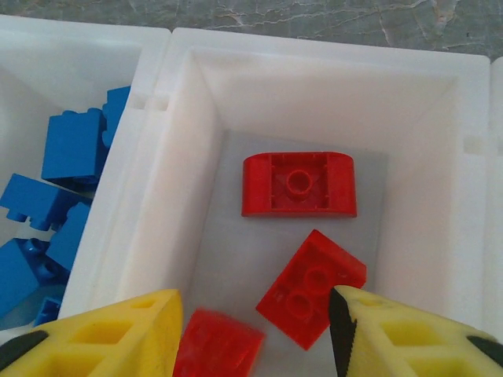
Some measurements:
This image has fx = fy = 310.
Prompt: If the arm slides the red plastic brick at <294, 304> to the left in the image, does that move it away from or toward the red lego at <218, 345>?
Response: toward

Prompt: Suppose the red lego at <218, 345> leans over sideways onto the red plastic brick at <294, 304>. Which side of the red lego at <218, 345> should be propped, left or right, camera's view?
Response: right

